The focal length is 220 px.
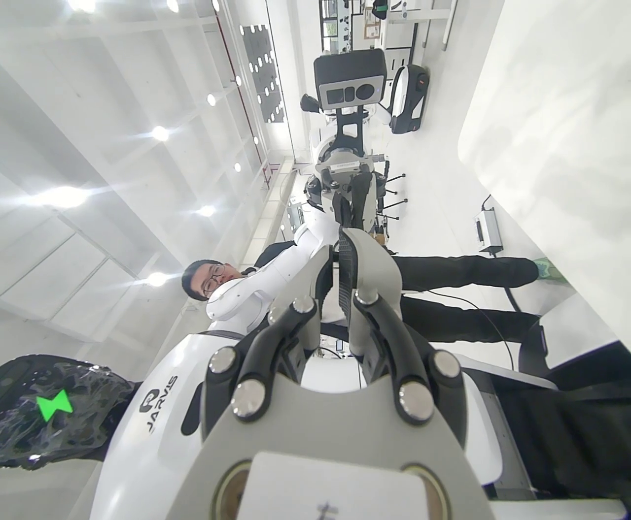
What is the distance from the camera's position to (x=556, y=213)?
0.952 ft

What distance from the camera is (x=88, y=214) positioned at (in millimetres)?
2851

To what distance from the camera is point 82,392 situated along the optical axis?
401mm

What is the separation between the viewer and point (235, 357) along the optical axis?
6.7cm

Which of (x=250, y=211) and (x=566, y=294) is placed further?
(x=250, y=211)

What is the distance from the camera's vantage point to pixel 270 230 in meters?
5.489

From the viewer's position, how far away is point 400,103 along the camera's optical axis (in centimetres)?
245.6

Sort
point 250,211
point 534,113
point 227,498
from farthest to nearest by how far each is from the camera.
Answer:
point 250,211, point 534,113, point 227,498

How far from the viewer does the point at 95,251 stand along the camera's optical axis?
2880 millimetres

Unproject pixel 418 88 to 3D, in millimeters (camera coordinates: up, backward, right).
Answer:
(1637, -2317, 886)

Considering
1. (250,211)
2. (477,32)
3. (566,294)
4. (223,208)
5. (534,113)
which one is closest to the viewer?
(534,113)

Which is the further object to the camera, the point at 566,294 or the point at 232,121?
the point at 232,121

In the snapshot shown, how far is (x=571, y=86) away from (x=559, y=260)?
21.7 cm

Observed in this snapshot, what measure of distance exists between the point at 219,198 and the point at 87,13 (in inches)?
110.40

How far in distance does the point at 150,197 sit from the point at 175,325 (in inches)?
81.94

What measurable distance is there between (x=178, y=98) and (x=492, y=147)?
5099 mm

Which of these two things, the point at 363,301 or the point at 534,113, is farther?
the point at 534,113

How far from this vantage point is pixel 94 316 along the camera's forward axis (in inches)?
112.12

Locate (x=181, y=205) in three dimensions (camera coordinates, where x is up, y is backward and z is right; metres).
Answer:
(0.662, -3.854, -2.698)

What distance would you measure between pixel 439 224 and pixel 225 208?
14.169 ft

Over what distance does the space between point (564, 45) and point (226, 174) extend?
5.327m

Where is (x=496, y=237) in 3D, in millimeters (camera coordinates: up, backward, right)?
(34, -1348, 998)

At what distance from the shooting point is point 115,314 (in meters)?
3.032
